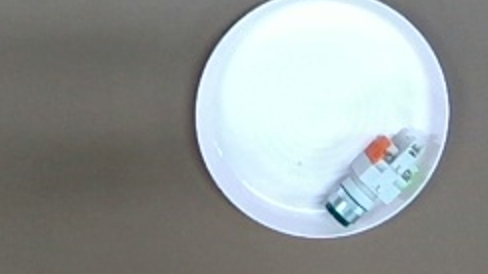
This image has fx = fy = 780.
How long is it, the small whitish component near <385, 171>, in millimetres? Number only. 86
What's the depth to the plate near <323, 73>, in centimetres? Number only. 57.2
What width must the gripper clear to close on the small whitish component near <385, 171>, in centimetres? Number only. 3.9
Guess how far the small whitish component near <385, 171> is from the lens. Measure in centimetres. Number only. 55.0
